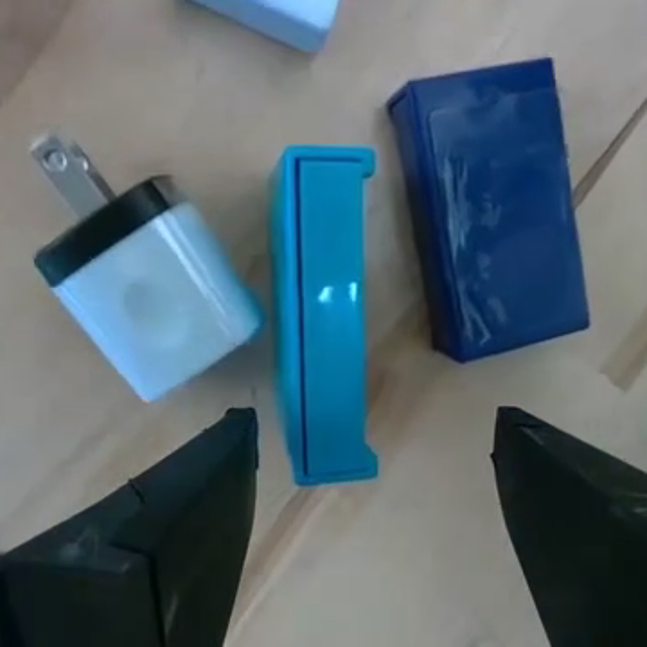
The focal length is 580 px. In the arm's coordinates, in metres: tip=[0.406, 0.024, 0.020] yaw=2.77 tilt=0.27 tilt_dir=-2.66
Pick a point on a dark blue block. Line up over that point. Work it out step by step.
Dark blue block: at (487, 205)
Where the gripper would land: (380, 430)
Offset right in the picture ≈ 0.028 m
Offset up in the picture ≈ 0.042 m
Picture right, in the arm's axes = (cos(yaw), sin(yaw)) = (cos(2.77), sin(2.77)) = (-0.932, 0.363)
Picture up, in the arm's axes = (-sin(yaw), cos(yaw)) = (-0.363, -0.932)
Move = offset right · picture right + offset up · picture up = 0.028 · (-0.932, 0.363) + 0.042 · (-0.363, -0.932) = (-0.041, -0.029) m
Target = tip + move = (0.406, 0.024) + (-0.041, -0.029) = (0.365, -0.005) m
Length of the move = √((-0.041)² + (-0.029)²) = 0.050 m
Lined up before the move (within 0.02 m)? 0.050 ≥ 0.02, so no
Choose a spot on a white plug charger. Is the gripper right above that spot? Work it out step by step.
White plug charger: at (146, 295)
Where the gripper would land: (380, 430)
Offset right in the picture ≈ -0.041 m
Offset up in the picture ≈ 0.026 m
Picture right, in the arm's axes = (cos(yaw), sin(yaw)) = (cos(2.77), sin(2.77)) = (-0.932, 0.363)
Picture up, in the arm's axes = (-sin(yaw), cos(yaw)) = (-0.363, -0.932)
Move = offset right · picture right + offset up · picture up = -0.041 · (-0.932, 0.363) + 0.026 · (-0.363, -0.932) = (0.029, -0.039) m
Target = tip + move = (0.406, 0.024) + (0.029, -0.039) = (0.435, -0.015) m
Length of the move = √(0.029² + (-0.039)²) = 0.049 m
Lined up (within 0.02 m)? 0.049 ≥ 0.02, so no
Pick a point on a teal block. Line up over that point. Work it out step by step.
Teal block: at (326, 367)
Where the gripper would land: (380, 430)
Offset right in the picture ≈ -0.010 m
Offset up in the picture ≈ 0.012 m
Picture right, in the arm's axes = (cos(yaw), sin(yaw)) = (cos(2.77), sin(2.77)) = (-0.932, 0.363)
Picture up, in the arm's axes = (-sin(yaw), cos(yaw)) = (-0.363, -0.932)
Move = offset right · picture right + offset up · picture up = -0.010 · (-0.932, 0.363) + 0.012 · (-0.363, -0.932) = (0.005, -0.015) m
Target = tip + move = (0.406, 0.024) + (0.005, -0.015) = (0.411, 0.009) m
Length of the move = √(0.005² + (-0.015)²) = 0.016 m
Lined up before the move (within 0.02 m)? 0.016 < 0.02, so yes
